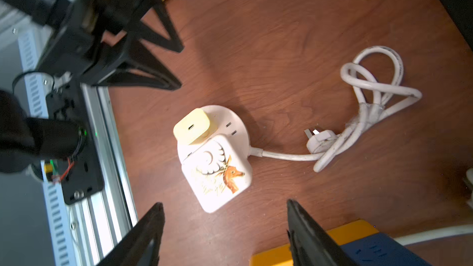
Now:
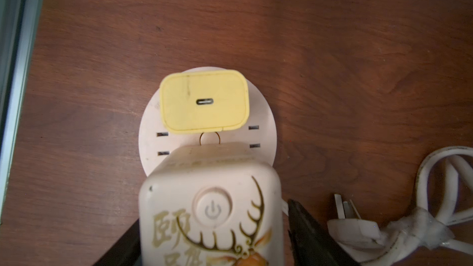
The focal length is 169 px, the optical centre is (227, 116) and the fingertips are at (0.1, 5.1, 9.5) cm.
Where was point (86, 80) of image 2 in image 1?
[149, 154]
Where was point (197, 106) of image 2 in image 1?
[189, 130]
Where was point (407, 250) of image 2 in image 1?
[356, 133]
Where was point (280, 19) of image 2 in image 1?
[219, 63]
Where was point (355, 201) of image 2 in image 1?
[321, 126]
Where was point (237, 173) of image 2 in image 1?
[209, 142]
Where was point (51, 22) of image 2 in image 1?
[124, 138]
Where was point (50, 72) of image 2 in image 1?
[134, 161]
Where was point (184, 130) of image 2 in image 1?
[192, 143]
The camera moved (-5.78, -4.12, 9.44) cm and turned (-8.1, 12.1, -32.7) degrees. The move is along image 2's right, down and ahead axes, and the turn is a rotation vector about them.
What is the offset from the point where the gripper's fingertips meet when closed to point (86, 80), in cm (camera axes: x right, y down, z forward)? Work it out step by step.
Match in image 1: (149, 154)
Lens distortion: small, but non-square pixels can throw off triangulation
Depth ~ 14.2 cm
Right of the camera ~ -11.9 cm
Down from the camera ~ -2.8 cm
From the fingertips = (right, down, depth) - fingertips = (-11.9, -2.8, 14.2) - (0.1, 5.1, 9.5) = (-12.0, -7.9, 4.7) cm
Between the fingers? no
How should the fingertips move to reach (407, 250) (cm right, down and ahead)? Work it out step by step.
Match in image 1: (356, 133)
Lens distortion: small
Without the rotation = (356, 133) rotated by (8.1, -12.1, 32.7) degrees = (287, 158)
Shift in x = 287 - 407 = -120 px
Pixels from centre = 287 - 227 = 60 px
Depth = (focal length * move right - pixels from centre * move ahead) / shift = (169 * (-5.78) - 60 * 9.44) / (-120) = (-976.82 - 566.4) / (-120) = -1543.22 / (-120) = 12.9 cm
Right of the camera ~ 13.8 cm
Down from the camera ~ 9.6 cm
From the fingertips = (right, down, depth) - fingertips = (13.8, 9.6, 12.9) - (0.1, 5.1, 9.5) = (13.7, 4.5, 3.4) cm
Between the fingers? no
